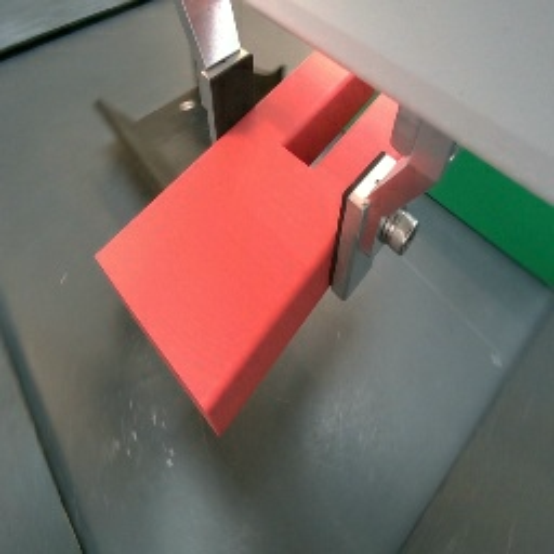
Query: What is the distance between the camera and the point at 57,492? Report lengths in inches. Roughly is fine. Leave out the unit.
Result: 7
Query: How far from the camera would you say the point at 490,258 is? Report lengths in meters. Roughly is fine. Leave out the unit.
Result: 0.27
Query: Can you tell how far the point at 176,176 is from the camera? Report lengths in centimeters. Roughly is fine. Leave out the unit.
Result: 29
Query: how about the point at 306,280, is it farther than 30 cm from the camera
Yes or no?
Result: no
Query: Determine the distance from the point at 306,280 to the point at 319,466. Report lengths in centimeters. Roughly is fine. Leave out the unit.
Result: 11
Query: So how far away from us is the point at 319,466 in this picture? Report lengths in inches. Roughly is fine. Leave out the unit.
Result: 8
